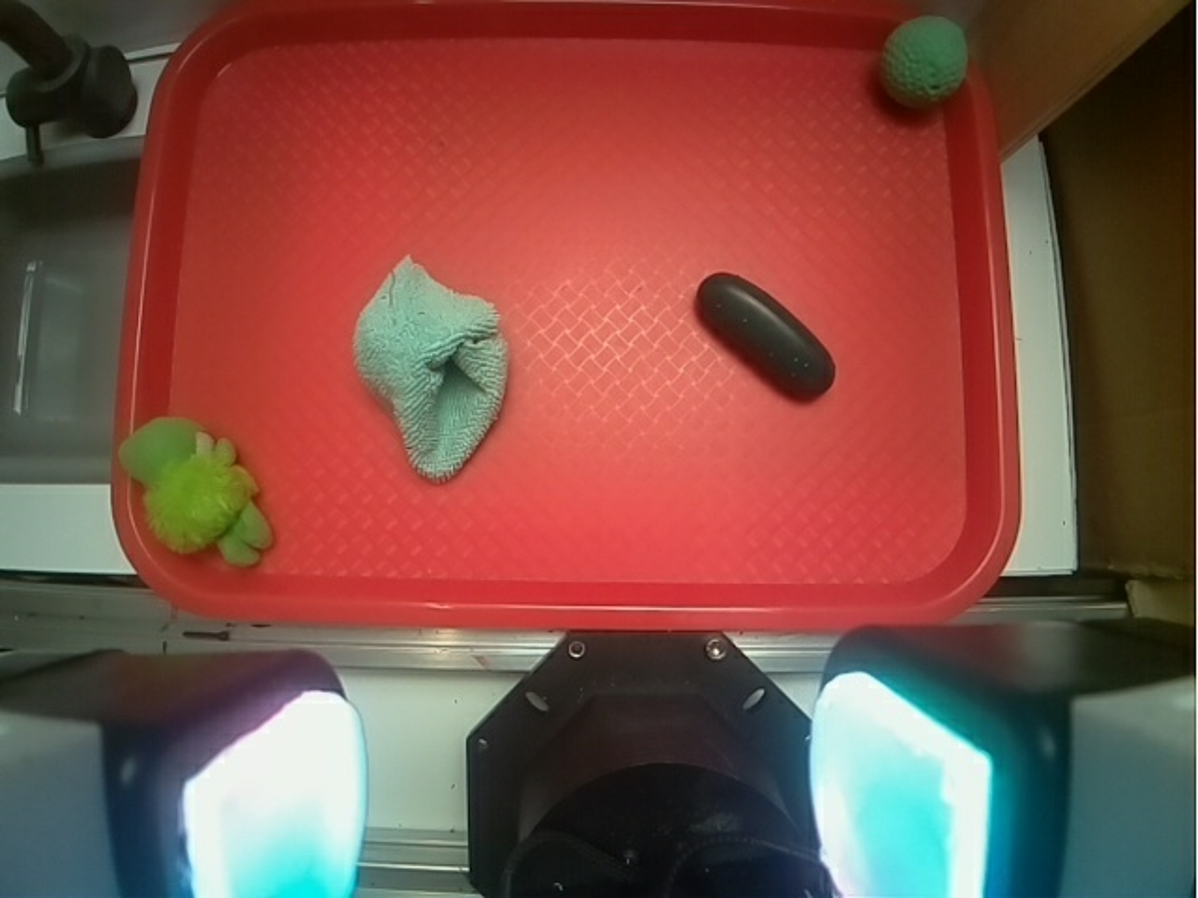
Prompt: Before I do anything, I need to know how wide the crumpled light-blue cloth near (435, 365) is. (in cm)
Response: Roughly 7.3 cm.

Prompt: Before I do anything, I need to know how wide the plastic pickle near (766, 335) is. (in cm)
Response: Roughly 2.9 cm.

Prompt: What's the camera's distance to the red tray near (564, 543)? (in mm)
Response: Roughly 290 mm.

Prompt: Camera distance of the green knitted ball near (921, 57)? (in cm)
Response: Roughly 26.8 cm.

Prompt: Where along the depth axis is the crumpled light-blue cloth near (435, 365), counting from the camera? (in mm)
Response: Roughly 266 mm.

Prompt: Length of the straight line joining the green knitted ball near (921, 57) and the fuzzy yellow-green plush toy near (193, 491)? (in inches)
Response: Roughly 15.3 in.

